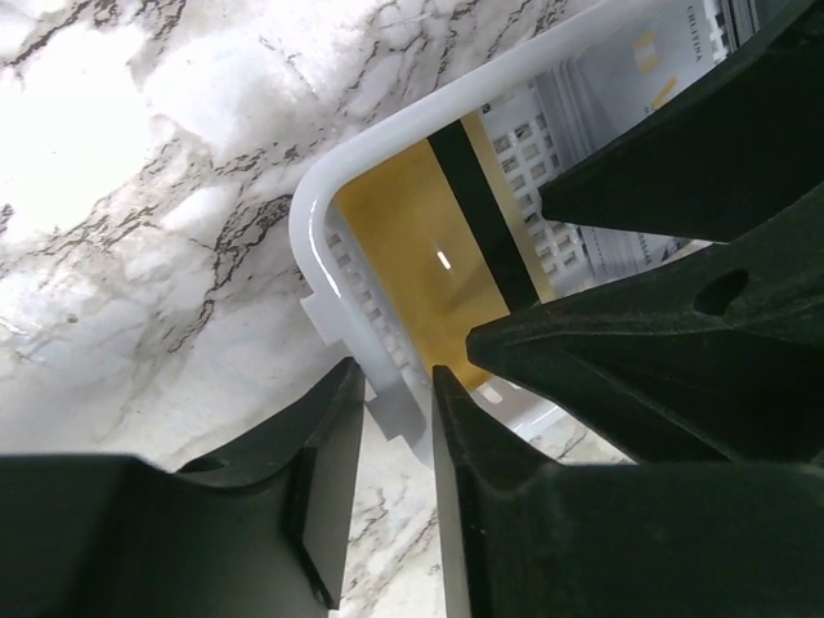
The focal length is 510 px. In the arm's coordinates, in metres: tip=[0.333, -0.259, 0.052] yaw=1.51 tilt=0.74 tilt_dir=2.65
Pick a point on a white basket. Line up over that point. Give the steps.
White basket: pixel (350, 312)
Where the gripper would land: (393, 378)
Offset right in the picture ≈ -0.013 m
Offset up in the picture ≈ 0.022 m
Picture right, in the arm's axes = (cos(yaw), sin(yaw)) = (cos(1.51), sin(1.51)) = (0.061, 0.998)
Picture up, in the arm's axes = (-sin(yaw), cos(yaw)) = (-0.998, 0.061)
Move = offset right × picture right + offset up × picture up = -0.013 × (0.061, 0.998) + 0.022 × (-0.998, 0.061) = (-0.023, -0.012) m
Target = tip + move = (0.333, -0.259) + (-0.023, -0.012) = (0.310, -0.271) m
Distance to move = √((-0.023)² + (-0.012)²) = 0.026 m
Lined up before moving (within 0.02 m)? 0.026 ≥ 0.02, so no
